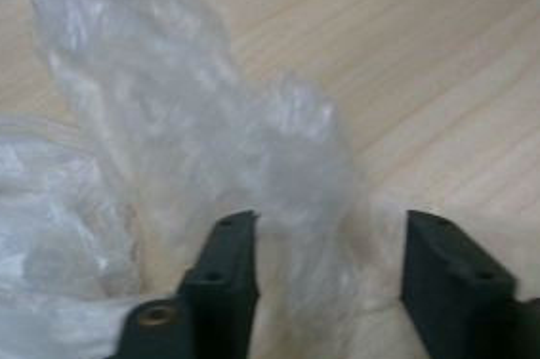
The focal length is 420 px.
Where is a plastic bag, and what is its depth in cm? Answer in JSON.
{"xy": [220, 146], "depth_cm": 12.0}
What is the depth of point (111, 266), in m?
0.107
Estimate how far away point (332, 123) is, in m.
0.128
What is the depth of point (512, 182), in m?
0.123
